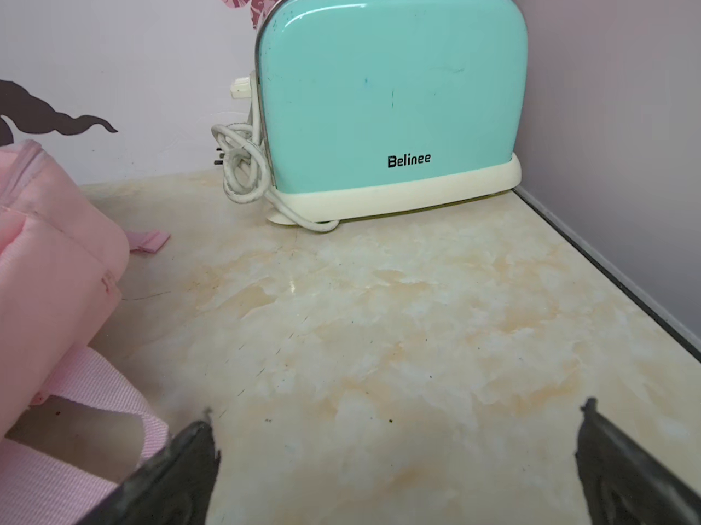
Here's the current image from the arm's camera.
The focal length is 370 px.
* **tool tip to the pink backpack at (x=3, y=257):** 18 cm
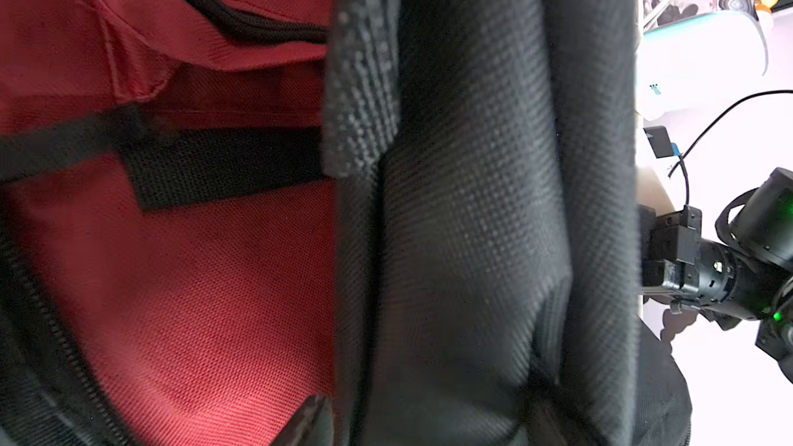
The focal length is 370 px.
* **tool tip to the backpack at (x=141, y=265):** 10 cm
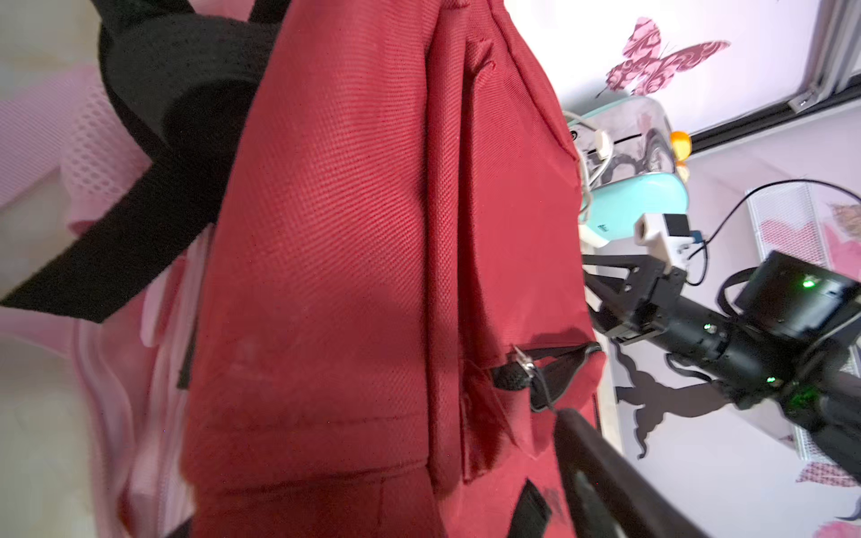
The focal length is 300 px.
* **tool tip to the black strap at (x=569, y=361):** 16 cm
